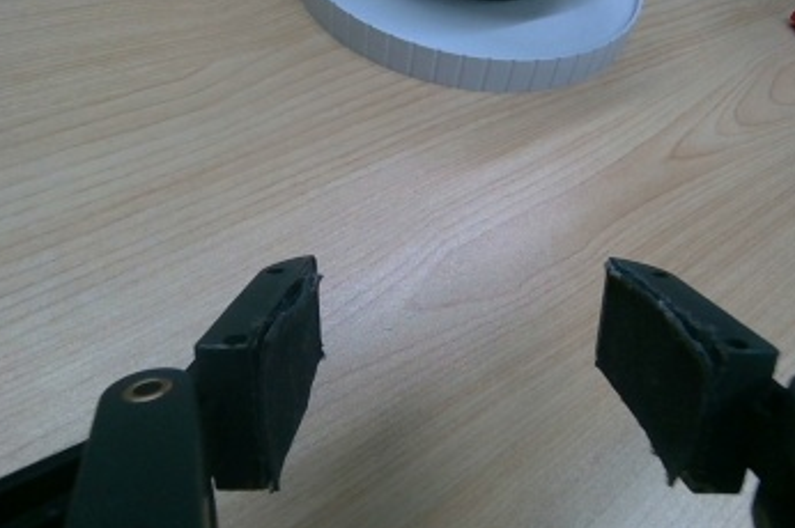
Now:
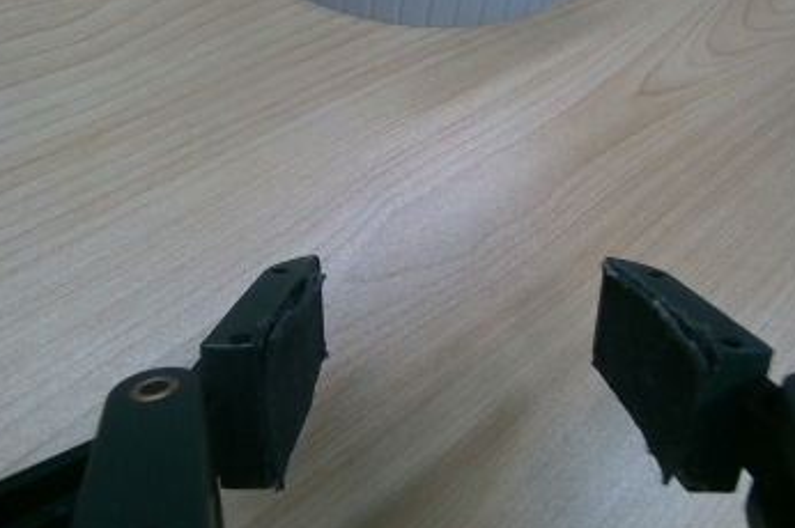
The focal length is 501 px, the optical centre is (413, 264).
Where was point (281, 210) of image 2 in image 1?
[353, 243]
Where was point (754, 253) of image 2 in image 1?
[775, 306]
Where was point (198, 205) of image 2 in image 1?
[284, 235]
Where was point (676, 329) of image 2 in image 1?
on the gripper
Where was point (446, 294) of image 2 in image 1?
[494, 325]
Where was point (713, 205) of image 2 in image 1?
[737, 261]
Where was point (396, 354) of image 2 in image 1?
[448, 374]
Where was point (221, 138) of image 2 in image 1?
[305, 180]
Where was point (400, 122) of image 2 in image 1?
[457, 173]
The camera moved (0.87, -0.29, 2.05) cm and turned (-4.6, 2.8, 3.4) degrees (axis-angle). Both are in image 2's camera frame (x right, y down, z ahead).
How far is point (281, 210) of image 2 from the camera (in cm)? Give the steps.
Match in image 1: (353, 243)
Lens distortion: small
Corrected for the turn = (353, 243) rotated by (4.6, -2.8, -3.4) degrees = (325, 207)
Shift in x = 325 − 281 = 44 px
Pixels from centre = 325 − 413 = -88 px
Depth = (focal length × move right − pixels from centre × move ahead) ÷ shift = (501 × 0.87 − (-88) × 2.05) ÷ 44 = (435.87 − (-180.4)) ÷ 44 = 616.27 ÷ 44 = 14.0 cm
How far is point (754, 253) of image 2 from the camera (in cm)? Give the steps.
Match in image 1: (775, 306)
Lens distortion: small
Corrected for the turn = (775, 306) rotated by (4.6, -2.8, -3.4) degrees = (739, 245)
Shift in x = 739 − 754 = -15 px
Pixels from centre = 739 − 413 = 326 px
Depth = (focal length × move right − pixels from centre × move ahead) ÷ shift = (501 × 0.87 − 326 × 2.05) ÷ (-15) = (435.87 − 668.3) ÷ (-15) = -232.43 ÷ (-15) = 15.5 cm
